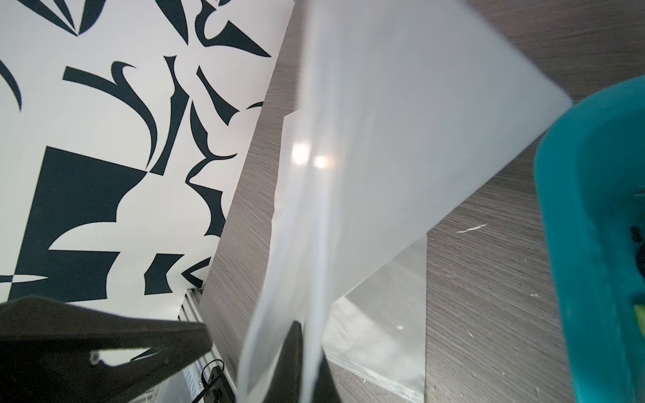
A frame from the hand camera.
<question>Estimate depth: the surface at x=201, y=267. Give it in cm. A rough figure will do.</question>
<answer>Estimated at 58 centimeters.</answer>
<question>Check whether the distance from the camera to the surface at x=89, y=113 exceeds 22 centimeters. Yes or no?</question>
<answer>yes</answer>
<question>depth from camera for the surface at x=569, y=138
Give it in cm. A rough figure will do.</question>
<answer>11 centimeters.</answer>
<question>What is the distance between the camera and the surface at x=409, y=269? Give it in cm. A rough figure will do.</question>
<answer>24 centimeters, roughly.</answer>
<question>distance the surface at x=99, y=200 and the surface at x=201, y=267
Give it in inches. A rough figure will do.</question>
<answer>I'd say 10 inches.</answer>
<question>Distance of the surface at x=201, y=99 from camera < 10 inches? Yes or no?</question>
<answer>no</answer>
